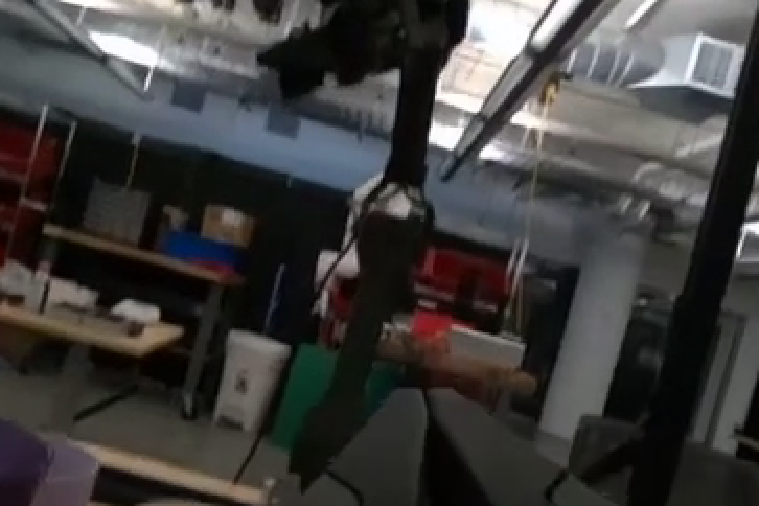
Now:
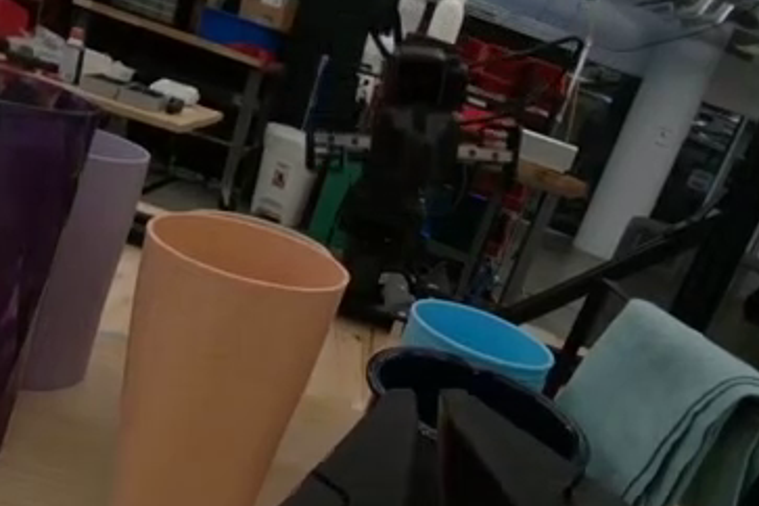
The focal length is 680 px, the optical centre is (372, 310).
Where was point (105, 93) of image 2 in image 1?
[69, 320]
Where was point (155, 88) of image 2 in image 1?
[117, 312]
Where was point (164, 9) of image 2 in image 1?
[130, 232]
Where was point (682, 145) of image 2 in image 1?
[628, 325]
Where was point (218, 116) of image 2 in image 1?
[179, 332]
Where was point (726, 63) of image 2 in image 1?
[654, 250]
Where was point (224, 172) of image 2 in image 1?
[186, 380]
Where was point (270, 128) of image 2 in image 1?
[232, 336]
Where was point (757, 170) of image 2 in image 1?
[673, 391]
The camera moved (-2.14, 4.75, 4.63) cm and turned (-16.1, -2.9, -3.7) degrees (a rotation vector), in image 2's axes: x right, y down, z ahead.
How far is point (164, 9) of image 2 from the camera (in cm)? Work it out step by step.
Same point in image 1: (130, 232)
Lens distortion: small
With the camera's turn undone = (130, 232) rotated by (16.1, 2.9, 3.7) degrees = (163, 14)
Parallax in y = 14 − 9 = 5 px, too small to triangulate
Depth by eye ≈ 541.6 cm
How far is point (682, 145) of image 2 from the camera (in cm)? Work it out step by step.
Same point in image 1: (628, 325)
Lens distortion: small
With the camera's turn undone = (628, 325) rotated by (16.1, 2.9, 3.7) degrees = (682, 147)
Parallax in y = 147 − 145 = 2 px, too small to triangulate
Depth by eye ≈ 575.8 cm
